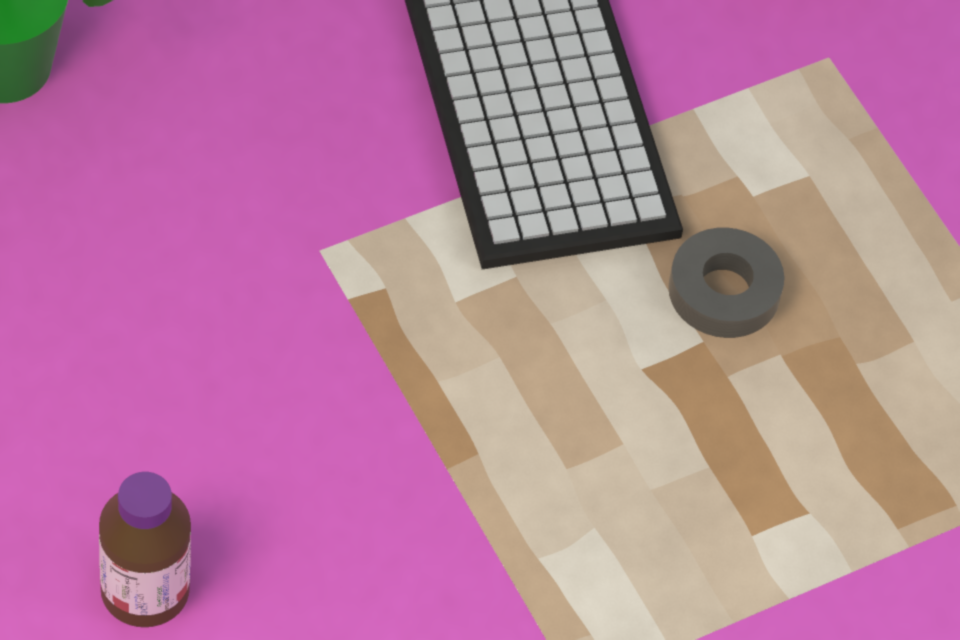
The bottle at column 144, row 552 is how far from the camera? Roughly is fine.
I'd estimate 7 ft.

Tell me how far into the scene the spot at column 454, row 24 sits, measured from the camera. Roughly is fine.
About 8 ft.

i need the depth for the spot at column 430, row 284
Roughly is fine.
Depth: 8 ft.

